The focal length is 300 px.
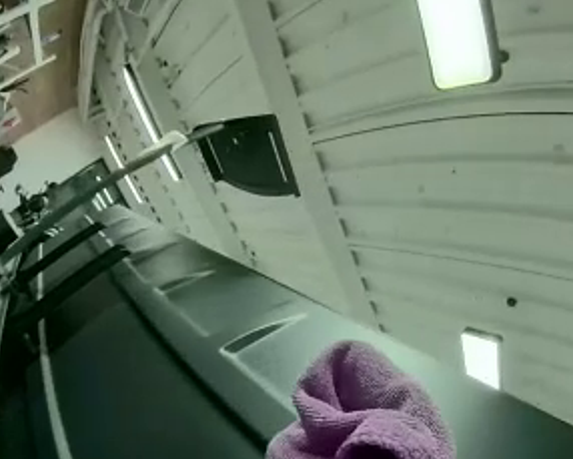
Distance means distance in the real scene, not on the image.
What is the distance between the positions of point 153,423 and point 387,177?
1659 millimetres

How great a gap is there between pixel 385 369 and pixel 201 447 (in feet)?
0.404

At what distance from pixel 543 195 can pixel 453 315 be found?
0.982 m

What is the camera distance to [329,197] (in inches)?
83.37

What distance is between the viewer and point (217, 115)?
287.0 centimetres

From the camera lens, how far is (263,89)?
184.1cm

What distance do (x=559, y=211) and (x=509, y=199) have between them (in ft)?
0.748

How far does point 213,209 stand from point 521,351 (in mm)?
3366

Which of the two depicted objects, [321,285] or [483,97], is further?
[321,285]

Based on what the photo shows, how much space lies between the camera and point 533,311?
3.747 ft

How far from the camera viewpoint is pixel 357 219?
2.019 metres

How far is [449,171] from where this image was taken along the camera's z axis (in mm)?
1325

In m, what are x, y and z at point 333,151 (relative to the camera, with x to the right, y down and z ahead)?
(0.259, -0.471, 1.927)

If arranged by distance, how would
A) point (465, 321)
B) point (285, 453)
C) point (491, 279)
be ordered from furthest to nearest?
point (465, 321) > point (491, 279) > point (285, 453)

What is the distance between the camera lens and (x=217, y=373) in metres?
0.208

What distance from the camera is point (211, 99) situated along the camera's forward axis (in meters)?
2.826

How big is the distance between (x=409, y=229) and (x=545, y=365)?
1155 mm

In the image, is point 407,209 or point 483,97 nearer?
point 483,97

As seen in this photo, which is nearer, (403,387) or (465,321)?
(403,387)

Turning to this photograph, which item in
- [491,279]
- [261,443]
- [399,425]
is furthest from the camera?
[491,279]

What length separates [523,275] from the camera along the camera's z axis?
114.8 cm

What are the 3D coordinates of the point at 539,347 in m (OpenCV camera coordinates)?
(1.332, 0.563, 1.152)

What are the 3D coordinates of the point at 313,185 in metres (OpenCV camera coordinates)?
(0.162, -0.278, 2.054)
